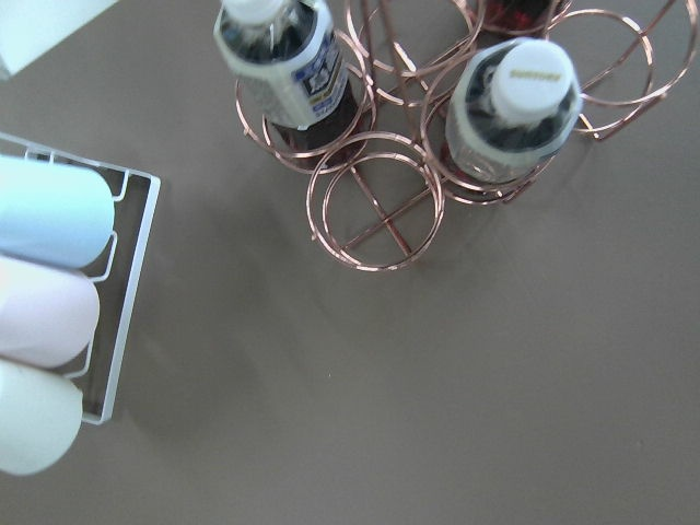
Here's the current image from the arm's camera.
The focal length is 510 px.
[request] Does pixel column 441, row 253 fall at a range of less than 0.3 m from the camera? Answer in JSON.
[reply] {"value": false}
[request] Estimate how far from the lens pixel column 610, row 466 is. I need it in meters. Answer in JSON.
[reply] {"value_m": 0.398}
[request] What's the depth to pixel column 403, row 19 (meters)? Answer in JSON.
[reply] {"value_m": 0.414}
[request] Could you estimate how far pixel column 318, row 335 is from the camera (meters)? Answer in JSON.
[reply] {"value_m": 0.428}
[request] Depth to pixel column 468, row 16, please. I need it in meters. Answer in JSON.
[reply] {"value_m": 0.397}
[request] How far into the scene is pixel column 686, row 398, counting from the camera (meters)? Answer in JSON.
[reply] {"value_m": 0.390}
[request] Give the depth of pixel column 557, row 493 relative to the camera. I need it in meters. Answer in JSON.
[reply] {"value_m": 0.404}
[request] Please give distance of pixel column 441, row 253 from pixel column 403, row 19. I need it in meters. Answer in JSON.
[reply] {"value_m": 0.193}
